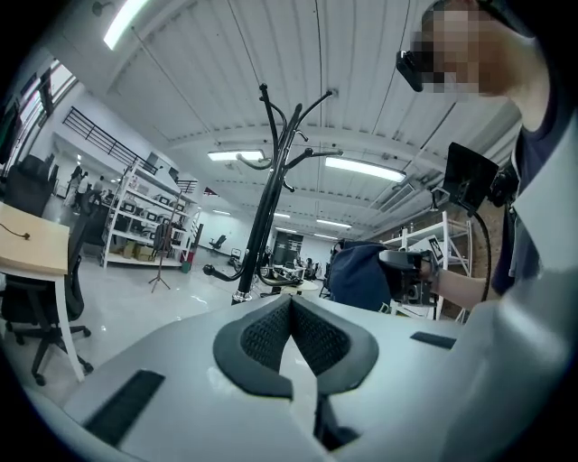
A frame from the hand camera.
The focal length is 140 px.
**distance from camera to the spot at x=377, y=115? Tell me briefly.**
I'd say 1.16 m.

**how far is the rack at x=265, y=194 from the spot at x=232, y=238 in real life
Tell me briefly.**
My estimate is 4.76 m.

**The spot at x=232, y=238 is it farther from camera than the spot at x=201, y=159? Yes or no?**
yes

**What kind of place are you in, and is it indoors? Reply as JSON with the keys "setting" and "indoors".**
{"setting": "open workspace", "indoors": true}

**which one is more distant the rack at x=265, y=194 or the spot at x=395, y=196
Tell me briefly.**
The spot at x=395, y=196, I'd say.

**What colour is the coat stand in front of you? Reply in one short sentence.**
The coat stand is black.

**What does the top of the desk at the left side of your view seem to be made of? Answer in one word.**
Wood

